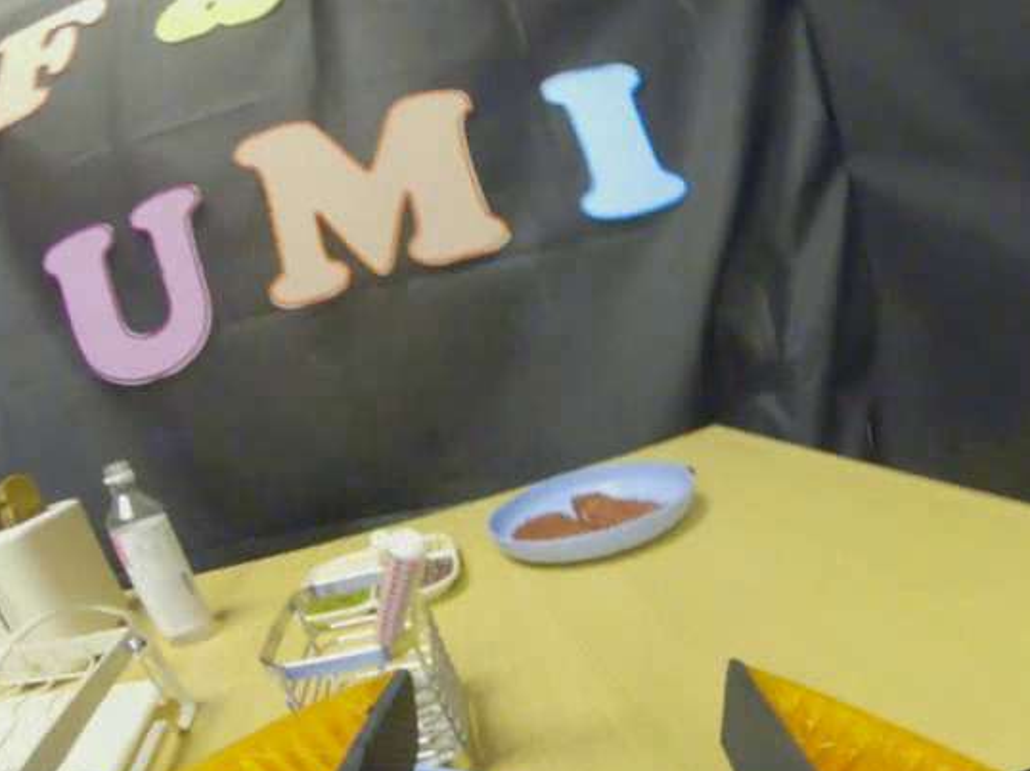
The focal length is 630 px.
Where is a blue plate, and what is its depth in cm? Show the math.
Position in the image: (632, 481)
Edge pixels: (492, 535), (694, 490)
Size in the image = sqrt((694 - 492)^2 + (535 - 490)^2) = 207 px
Actual size: about 19.5 cm
Depth = focal length * actual size / size in the image = 630 * 19.5 / 207 = 59.3 cm
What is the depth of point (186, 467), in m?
0.863
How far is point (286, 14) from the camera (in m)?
0.774
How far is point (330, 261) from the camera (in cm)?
85.1
